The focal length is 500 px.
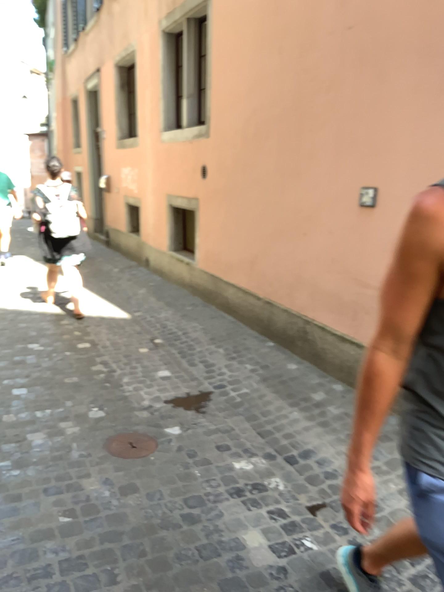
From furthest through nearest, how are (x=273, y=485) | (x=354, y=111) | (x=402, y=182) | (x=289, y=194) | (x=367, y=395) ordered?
(x=289, y=194), (x=354, y=111), (x=402, y=182), (x=273, y=485), (x=367, y=395)

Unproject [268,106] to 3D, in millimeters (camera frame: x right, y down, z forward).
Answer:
(384, -1594, 4227)

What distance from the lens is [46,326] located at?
4.94 meters

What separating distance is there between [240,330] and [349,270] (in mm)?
1577

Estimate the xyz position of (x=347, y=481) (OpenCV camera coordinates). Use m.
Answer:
(0.29, 0.44, 1.17)

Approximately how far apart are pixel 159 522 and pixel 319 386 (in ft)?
5.68

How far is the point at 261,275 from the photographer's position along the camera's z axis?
15.0 feet

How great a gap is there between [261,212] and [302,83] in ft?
3.79

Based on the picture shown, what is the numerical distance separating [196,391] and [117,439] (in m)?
0.86

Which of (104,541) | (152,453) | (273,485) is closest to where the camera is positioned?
(104,541)

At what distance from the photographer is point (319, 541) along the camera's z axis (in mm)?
2127

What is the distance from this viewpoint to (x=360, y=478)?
117 cm

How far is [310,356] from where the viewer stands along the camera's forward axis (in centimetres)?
393

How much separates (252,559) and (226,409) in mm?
1376

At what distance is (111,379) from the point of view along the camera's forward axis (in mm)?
3725

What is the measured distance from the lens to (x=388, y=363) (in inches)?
44.4

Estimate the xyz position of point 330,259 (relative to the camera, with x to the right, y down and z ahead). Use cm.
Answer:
(78, -25, 359)

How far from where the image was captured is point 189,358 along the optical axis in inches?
164

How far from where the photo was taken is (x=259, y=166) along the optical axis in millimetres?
4441

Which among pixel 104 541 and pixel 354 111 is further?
pixel 354 111

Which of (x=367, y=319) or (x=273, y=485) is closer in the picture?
(x=273, y=485)

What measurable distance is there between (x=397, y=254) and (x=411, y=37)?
227 centimetres

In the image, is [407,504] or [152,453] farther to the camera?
[152,453]
